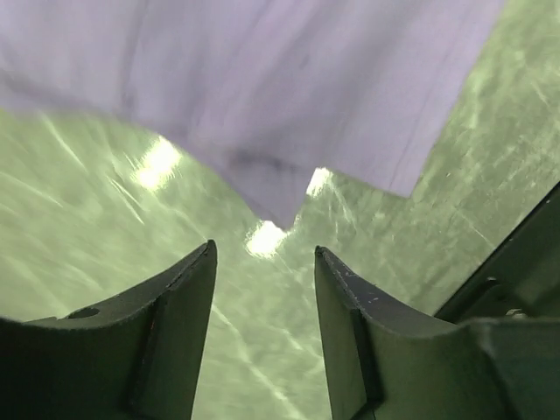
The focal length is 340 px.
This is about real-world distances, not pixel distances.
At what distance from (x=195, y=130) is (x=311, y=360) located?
8.76 inches

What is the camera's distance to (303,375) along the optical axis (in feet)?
1.03

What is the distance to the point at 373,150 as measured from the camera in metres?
0.25

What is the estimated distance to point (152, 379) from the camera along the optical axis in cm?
7.7

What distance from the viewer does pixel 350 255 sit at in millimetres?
279

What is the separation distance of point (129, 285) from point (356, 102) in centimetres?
22.4

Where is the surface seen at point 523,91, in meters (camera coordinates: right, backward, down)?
(0.180, -0.249, -0.089)

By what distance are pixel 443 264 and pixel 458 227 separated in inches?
1.34

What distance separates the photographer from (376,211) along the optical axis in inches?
10.61

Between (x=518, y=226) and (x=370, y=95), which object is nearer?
(x=370, y=95)

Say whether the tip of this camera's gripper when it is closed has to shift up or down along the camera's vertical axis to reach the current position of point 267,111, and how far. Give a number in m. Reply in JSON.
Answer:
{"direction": "up", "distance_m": 0.088}

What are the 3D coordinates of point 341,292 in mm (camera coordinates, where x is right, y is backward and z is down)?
(17, -92, 22)

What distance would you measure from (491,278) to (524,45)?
184 millimetres

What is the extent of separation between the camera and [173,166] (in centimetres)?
24.7

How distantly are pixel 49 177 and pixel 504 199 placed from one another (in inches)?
13.71

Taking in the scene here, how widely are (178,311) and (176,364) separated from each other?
0.047 feet

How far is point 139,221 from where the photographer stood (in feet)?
0.84

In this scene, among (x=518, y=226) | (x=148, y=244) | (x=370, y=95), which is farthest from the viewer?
(x=518, y=226)

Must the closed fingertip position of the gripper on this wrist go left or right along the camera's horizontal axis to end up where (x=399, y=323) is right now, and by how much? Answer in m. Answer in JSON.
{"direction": "right", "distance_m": 0.030}

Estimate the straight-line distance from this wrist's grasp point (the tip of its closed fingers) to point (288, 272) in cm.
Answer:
13.5

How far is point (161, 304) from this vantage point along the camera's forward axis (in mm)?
84

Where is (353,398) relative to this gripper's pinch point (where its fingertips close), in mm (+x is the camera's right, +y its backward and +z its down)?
(22, 74, 24)

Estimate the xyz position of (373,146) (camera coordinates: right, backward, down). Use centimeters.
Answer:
(7.0, -25.3, -4.9)

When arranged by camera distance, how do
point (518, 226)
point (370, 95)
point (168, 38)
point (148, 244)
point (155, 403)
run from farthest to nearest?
point (518, 226)
point (148, 244)
point (370, 95)
point (168, 38)
point (155, 403)

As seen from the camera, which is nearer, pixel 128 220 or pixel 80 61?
pixel 80 61

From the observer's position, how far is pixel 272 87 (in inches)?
9.24
